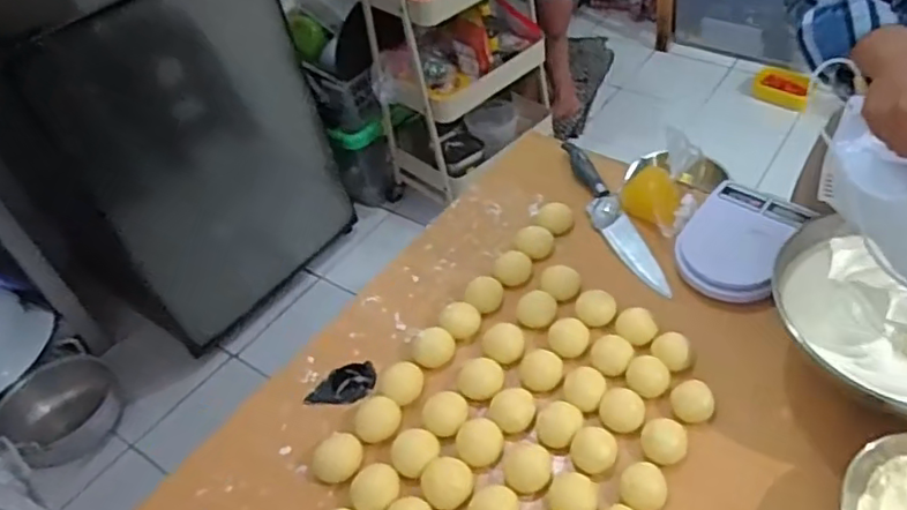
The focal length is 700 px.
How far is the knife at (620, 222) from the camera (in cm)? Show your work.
Edge pixels: (564, 140), (665, 297)
Physical span across the line of sight ≈ 25.1 cm
Apparent span = √((665 - 564)² + (297 - 140)²) = 187 px
Distance from the camera = focal length · physical span / apparent span = 700 · 25.1 / 187 = 94.0 cm
